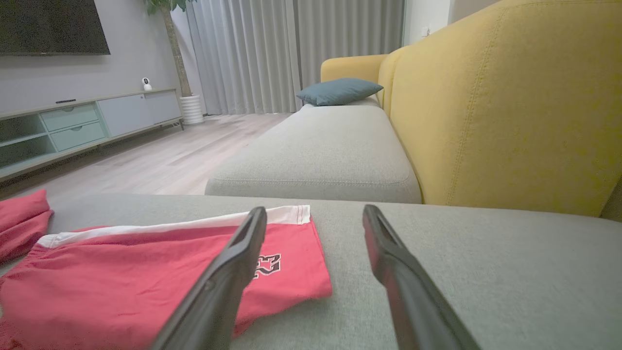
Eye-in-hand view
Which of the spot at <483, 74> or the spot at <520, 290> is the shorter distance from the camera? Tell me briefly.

Looks like the spot at <520, 290>.

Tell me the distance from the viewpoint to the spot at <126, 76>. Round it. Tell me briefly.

2.6 metres from the camera.

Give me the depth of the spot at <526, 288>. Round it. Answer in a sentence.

I'd say 0.2 metres.

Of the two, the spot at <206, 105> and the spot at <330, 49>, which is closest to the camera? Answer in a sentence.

The nearer one is the spot at <330, 49>.

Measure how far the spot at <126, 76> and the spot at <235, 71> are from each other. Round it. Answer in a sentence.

I'd say 1.5 metres.

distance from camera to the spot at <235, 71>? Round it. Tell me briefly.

Maybe 3.7 metres.

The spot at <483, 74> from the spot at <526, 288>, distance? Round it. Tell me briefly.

roughly 0.3 metres

